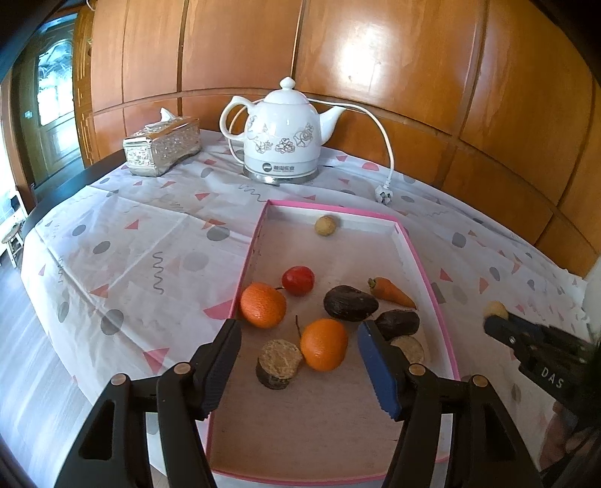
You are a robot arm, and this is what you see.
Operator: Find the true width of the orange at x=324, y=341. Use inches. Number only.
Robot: 1.3
